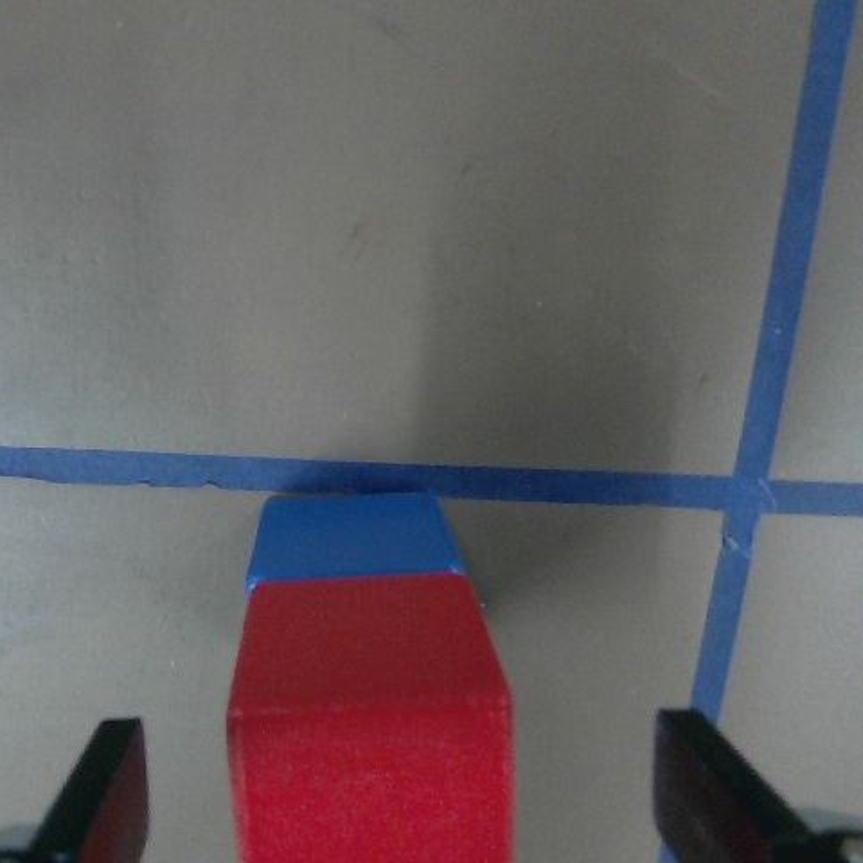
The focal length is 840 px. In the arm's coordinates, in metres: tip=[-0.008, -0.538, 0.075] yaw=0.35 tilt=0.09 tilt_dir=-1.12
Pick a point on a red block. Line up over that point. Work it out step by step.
Red block: pixel (369, 721)
Spot straight below the gripper: (394, 732)
Error right in the image ≈ -0.005 m
Error up in the image ≈ 0.012 m
Image right, in the arm's axes = (cos(yaw), sin(yaw)) = (cos(0.35), sin(0.35)) = (0.939, 0.343)
Image up, in the arm's axes = (-sin(yaw), cos(yaw)) = (-0.343, 0.939)
Move = error right * image right + error up * image up = -0.005 * (0.939, 0.343) + 0.012 * (-0.343, 0.939) = (-0.009, 0.010) m
New position = tip + move = (-0.008, -0.538) + (-0.009, 0.010) = (-0.017, -0.528) m
Distance to move = sqrt((-0.009)^2 + 0.010^2) = 0.013 m
Lined up before the move (within 0.02 m)? 0.013 < 0.02, so yes
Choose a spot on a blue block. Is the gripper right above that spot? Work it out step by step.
Blue block: pixel (351, 536)
Spot straight below the gripper: (394, 732)
Error right in the image ≈ -0.007 m
Error up in the image ≈ 0.022 m
Image right, in the arm's axes = (cos(yaw), sin(yaw)) = (cos(0.35), sin(0.35)) = (0.939, 0.343)
Image up, in the arm's axes = (-sin(yaw), cos(yaw)) = (-0.343, 0.939)
Move = error right * image right + error up * image up = -0.007 * (0.939, 0.343) + 0.022 * (-0.343, 0.939) = (-0.014, 0.018) m
New position = tip + move = (-0.008, -0.538) + (-0.014, 0.018) = (-0.022, -0.520) m
Distance to move = sqrt((-0.014)^2 + 0.018^2) = 0.023 m
Lined up (within 0.02 m)? 0.023 >= 0.02, so no
